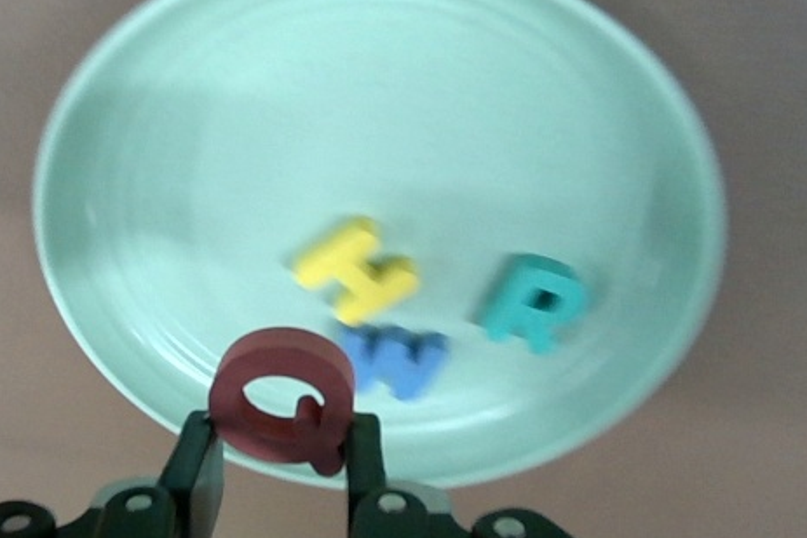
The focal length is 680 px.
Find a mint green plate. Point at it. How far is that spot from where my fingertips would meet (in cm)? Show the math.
Where the fingertips would meet: at (282, 471), depth: about 16.4 cm
Mint green plate: at (420, 87), depth: about 19.2 cm
Forward = object depth - fingertip depth = 19.2 - 16.4 = 2.8 cm
Right of the fingertips: about 3.8 cm
Down from the fingertips: about -9.9 cm
Total distance = sqrt(forward^2 + right^2 + down^2) = sqrt(2.8^2 + 3.8^2 + (-9.9)^2) = 11.0 cm
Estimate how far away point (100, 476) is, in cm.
32.0
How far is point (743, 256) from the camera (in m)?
0.219
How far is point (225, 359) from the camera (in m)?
0.148
